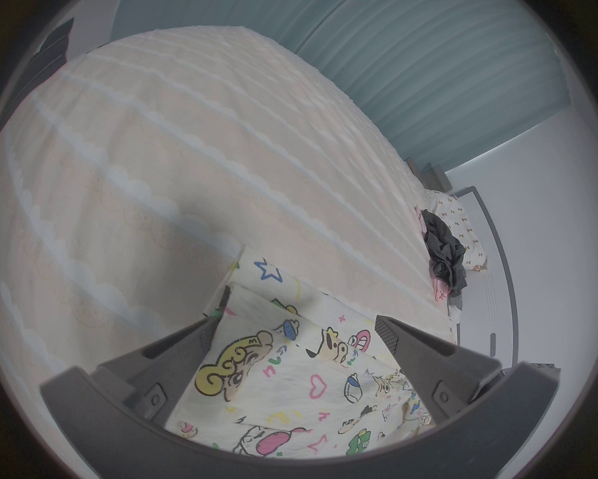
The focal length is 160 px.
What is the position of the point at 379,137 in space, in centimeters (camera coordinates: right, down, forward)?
(43.1, -54.3, 71.5)

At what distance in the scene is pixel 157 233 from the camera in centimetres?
9.6

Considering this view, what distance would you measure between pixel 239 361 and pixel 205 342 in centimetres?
2.7

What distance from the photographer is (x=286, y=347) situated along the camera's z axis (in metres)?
0.110

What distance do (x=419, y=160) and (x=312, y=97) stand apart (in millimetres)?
1564

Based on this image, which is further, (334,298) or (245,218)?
(334,298)

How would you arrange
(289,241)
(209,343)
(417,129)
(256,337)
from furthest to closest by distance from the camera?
1. (417,129)
2. (289,241)
3. (256,337)
4. (209,343)

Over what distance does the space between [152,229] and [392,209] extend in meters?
0.481

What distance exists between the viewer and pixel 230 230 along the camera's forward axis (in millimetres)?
132

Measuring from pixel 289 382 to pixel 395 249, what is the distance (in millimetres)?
330

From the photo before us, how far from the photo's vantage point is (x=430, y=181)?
128.6cm

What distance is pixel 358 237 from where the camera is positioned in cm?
24.7

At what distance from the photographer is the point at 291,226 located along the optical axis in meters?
0.173

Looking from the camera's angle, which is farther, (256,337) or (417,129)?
(417,129)

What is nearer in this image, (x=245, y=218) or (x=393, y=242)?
(x=245, y=218)

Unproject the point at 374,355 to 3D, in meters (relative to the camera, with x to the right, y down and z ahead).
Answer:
(0.108, 0.164, 0.186)

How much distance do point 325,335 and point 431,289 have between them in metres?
0.555

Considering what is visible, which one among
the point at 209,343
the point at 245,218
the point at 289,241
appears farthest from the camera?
the point at 289,241

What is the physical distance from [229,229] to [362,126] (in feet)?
2.322

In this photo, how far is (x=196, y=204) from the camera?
4.73 inches

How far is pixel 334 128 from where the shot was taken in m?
0.354

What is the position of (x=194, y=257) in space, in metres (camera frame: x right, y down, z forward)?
(-0.078, 0.014, 0.108)

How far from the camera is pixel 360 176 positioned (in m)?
0.336
